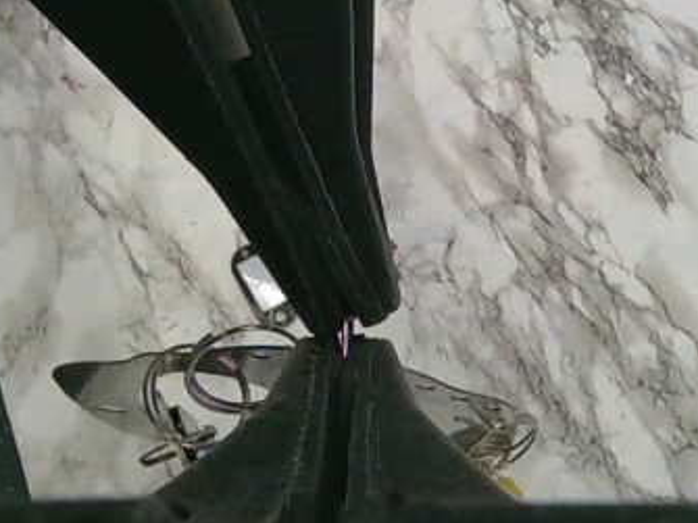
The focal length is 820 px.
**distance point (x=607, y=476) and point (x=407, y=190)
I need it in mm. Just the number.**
188

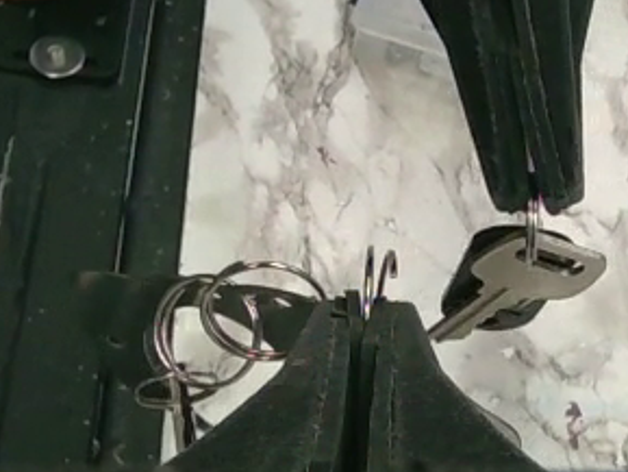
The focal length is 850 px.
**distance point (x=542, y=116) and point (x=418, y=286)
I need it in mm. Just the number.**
333

